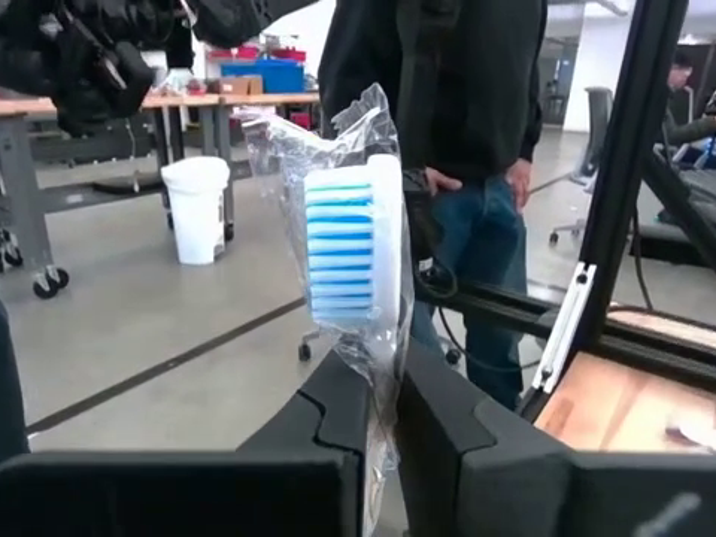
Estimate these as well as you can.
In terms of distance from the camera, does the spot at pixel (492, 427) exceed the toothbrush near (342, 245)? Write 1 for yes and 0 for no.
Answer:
0
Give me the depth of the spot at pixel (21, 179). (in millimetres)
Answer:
I'd estimate 2268 millimetres.
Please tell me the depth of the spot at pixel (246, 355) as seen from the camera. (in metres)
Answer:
Estimated at 2.003 metres.
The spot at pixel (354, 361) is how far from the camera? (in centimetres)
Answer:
It's about 8.7 centimetres away.
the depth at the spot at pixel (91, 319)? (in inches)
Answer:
Estimated at 86.5 inches.
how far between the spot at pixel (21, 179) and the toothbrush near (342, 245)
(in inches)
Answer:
My estimate is 108.8 inches.
